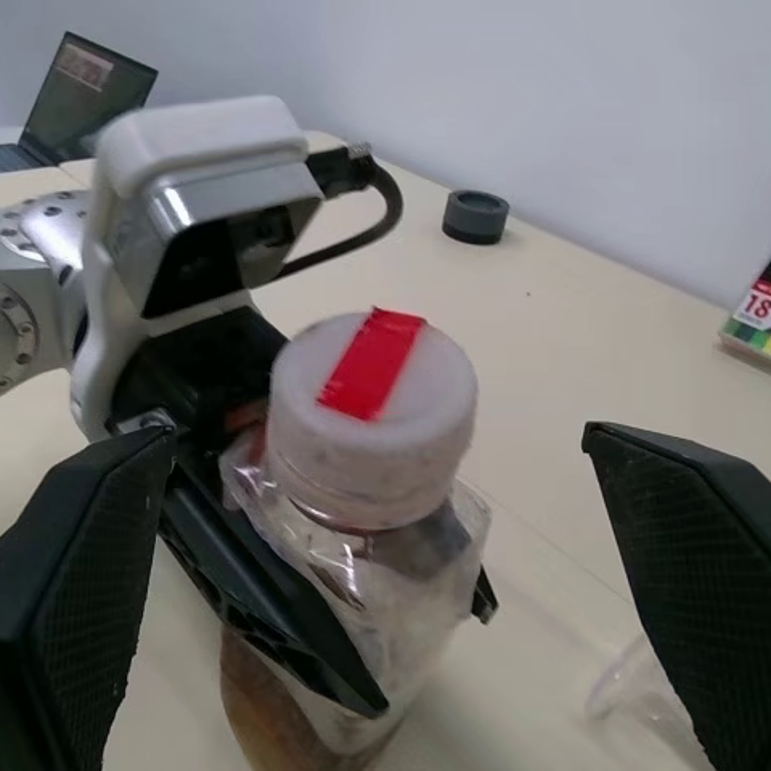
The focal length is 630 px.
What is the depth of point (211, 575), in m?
0.136
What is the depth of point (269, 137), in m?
0.142
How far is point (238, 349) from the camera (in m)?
0.183
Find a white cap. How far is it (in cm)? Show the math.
Pixel: (367, 474)
Edges: (271, 411), (470, 436)
Size in pixels = √((470 - 271)² + (436 - 411)²) = 201 px
True size ≈ 3.7 cm
Depth = focal length · true size / size in pixels = 630 · 3.7 / 201 = 11.6 cm
